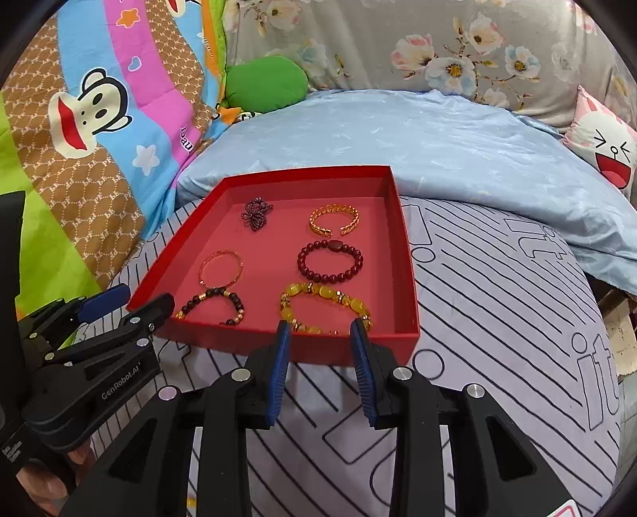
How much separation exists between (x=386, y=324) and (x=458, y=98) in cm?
101.6

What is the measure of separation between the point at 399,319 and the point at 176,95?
63.2cm

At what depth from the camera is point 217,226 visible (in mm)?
322

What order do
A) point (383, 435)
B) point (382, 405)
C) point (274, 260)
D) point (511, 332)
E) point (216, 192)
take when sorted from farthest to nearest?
point (216, 192) > point (274, 260) > point (511, 332) > point (383, 435) > point (382, 405)

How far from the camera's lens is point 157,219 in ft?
1.271

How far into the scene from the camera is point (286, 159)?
37.0 cm

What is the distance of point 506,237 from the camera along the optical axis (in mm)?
240

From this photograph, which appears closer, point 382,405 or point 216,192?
point 382,405

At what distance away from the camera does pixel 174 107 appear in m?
0.392

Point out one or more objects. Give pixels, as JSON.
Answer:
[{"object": "yellow bead bracelet", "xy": [325, 308]}]

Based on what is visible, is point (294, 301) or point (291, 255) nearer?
point (294, 301)

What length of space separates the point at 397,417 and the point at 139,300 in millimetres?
232

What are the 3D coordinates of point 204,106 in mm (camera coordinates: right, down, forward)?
(-311, -437, 510)

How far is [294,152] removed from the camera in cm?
39.4

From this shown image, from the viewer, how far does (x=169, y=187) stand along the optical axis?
405mm

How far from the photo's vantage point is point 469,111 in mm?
614

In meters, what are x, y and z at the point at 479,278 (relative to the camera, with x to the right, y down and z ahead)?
(0.156, 0.011, 0.206)

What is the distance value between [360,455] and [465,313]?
14.1cm
